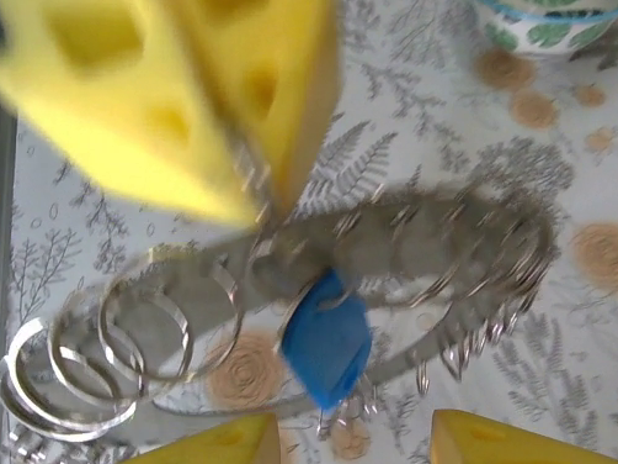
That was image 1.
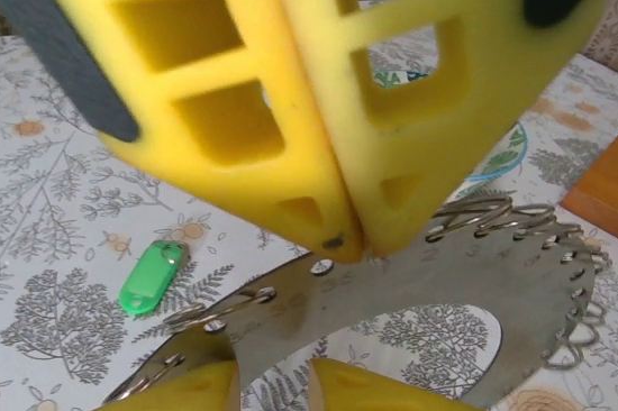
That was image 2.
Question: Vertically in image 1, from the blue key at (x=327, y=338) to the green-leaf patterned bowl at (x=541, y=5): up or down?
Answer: up

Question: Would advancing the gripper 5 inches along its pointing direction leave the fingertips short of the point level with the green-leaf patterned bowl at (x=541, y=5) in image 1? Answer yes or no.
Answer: Yes

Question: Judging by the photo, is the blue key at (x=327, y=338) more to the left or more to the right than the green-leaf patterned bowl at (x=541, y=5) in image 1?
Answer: left

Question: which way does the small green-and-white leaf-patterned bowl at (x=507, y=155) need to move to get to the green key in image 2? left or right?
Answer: left

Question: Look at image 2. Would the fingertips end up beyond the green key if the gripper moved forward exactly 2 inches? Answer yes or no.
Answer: No

